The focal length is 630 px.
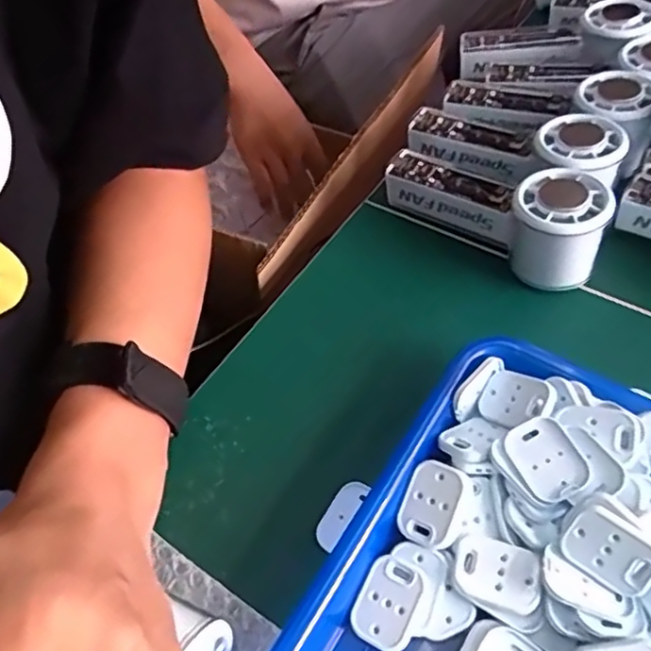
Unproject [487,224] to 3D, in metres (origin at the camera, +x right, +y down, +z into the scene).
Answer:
(0.107, -0.067, 0.416)

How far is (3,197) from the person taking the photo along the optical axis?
0.24m

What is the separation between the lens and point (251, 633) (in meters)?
0.30

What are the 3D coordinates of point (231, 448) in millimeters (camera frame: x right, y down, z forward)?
(-55, 72, 365)

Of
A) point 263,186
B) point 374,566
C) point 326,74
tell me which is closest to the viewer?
point 374,566

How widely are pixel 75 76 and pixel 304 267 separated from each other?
0.833 feet

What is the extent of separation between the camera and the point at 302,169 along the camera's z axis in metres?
0.74

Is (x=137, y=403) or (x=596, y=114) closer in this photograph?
(x=137, y=403)

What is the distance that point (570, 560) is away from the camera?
28.5cm

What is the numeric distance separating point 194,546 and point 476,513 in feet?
0.48

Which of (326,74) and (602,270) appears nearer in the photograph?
(602,270)

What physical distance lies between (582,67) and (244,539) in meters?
0.42

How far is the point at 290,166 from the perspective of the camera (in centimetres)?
73.5

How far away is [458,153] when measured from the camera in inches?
18.16

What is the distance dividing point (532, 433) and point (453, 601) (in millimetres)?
89

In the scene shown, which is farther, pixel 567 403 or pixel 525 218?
pixel 525 218

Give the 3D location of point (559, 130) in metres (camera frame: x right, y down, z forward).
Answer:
(0.157, -0.130, 0.419)

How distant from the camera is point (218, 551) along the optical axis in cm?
32.5

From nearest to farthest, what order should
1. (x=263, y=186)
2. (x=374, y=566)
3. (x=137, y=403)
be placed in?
(x=137, y=403), (x=374, y=566), (x=263, y=186)

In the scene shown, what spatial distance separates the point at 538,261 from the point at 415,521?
18.4 cm

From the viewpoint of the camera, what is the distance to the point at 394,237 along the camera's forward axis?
473mm

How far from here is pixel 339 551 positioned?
1.031 ft

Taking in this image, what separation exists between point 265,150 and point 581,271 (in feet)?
1.42
